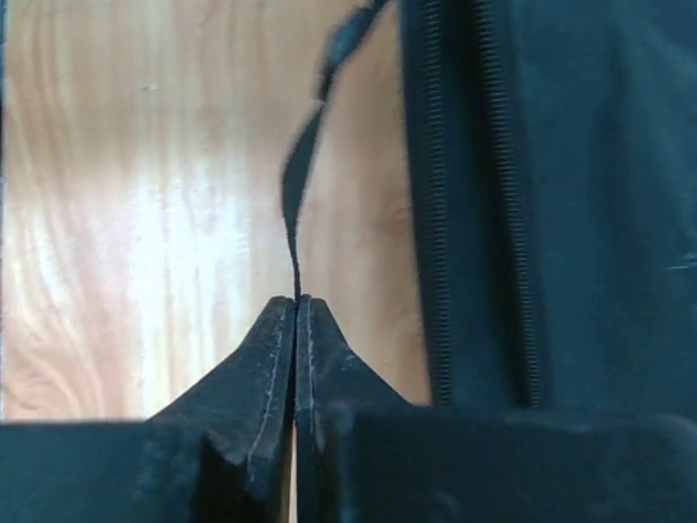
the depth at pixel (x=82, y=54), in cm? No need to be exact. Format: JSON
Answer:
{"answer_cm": 25}
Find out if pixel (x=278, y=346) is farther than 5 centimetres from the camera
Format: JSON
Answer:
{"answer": true}
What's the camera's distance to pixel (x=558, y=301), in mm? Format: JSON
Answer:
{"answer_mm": 242}
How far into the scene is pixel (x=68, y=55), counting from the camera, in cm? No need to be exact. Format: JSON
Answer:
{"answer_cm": 25}
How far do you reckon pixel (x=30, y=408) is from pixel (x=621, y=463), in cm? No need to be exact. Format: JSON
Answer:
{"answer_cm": 24}
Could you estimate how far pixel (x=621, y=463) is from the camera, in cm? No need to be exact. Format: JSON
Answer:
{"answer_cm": 3}
